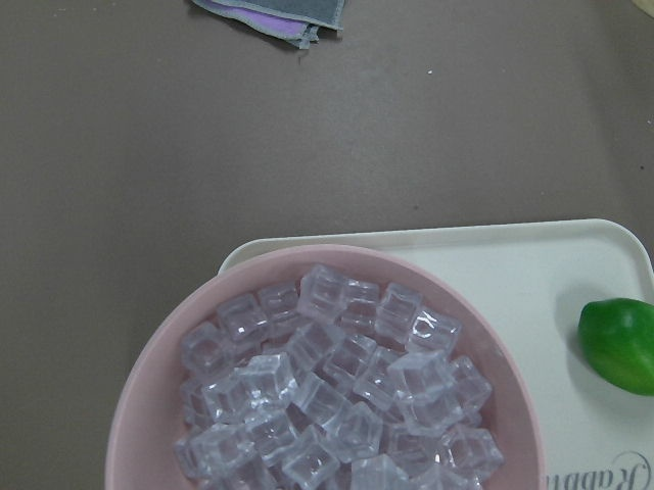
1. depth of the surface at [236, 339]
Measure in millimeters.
257
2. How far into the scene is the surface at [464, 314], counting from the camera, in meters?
0.241
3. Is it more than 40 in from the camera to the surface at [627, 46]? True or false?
False.
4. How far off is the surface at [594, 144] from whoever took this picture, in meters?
0.379
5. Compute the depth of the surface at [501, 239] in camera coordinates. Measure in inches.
13.8
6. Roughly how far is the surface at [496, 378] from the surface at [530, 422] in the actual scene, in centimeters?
2.7
